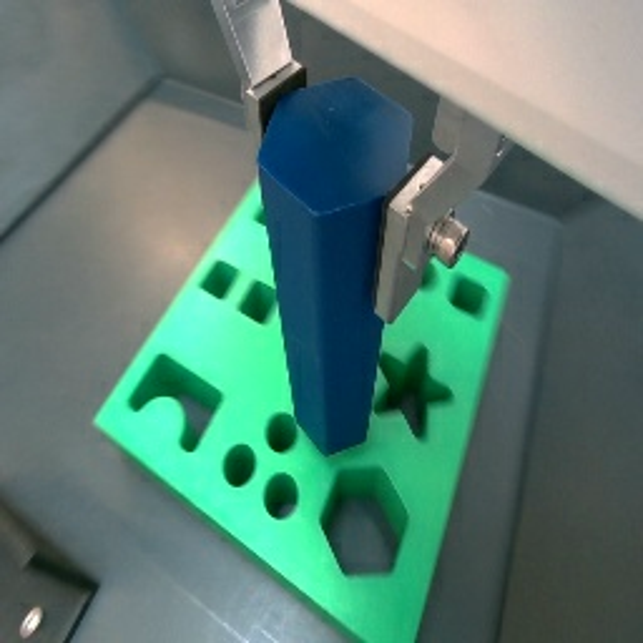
| depth of pixel [71, 372] | 34.8cm |
| pixel [285, 588] depth from viewpoint | 26.6cm |
| depth at pixel [460, 428] | 26.1cm |
| pixel [405, 478] to pixel [531, 212] straight line | 29.1cm |
| pixel [405, 478] depth from viewpoint | 24.8cm |
| pixel [468, 300] compared to pixel [531, 212], nearer | Pixel [468, 300] |
| pixel [548, 408] depth value | 30.5cm |
